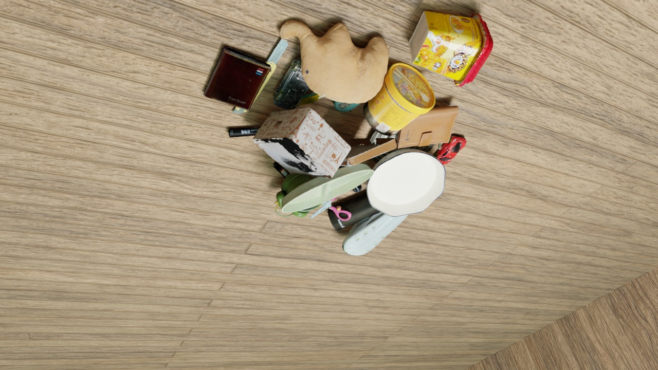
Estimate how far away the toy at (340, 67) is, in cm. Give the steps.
Edge pixels: (279, 36), (382, 37)
True span parallel to the image plane ≈ 19.3 cm
Span in pixels = sqrt((382 - 279)^2 + (37 - 36)^2) = 103 px
Focal length ≈ 470 px
Distance = focal length * true span / span in pixels = 470 * 19.3 / 103 = 88.1 cm
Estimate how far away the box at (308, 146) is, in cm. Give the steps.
Edge pixels: (269, 115), (335, 173)
True span parallel to the image plane ≈ 18.5 cm
Span in pixels = sqrt((335 - 269)^2 + (173 - 115)^2) = 88 px
Distance = focal length * true span / span in pixels = 470 * 18.5 / 88 = 98.8 cm
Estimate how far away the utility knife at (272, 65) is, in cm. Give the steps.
Edge pixels: (287, 40), (238, 113)
True span parallel to the image plane ≈ 17.5 cm
Span in pixels = sqrt((287 - 238)^2 + (113 - 40)^2) = 88 px
Distance = focal length * true span / span in pixels = 470 * 17.5 / 88 = 93.5 cm
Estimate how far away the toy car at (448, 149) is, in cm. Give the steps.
Edge pixels: (438, 160), (463, 135)
True span parallel to the image plane ≈ 9.0 cm
Span in pixels = sqrt((463 - 438)^2 + (160 - 135)^2) = 35 px
Distance = focal length * true span / span in pixels = 470 * 9.0 / 35 = 120.9 cm
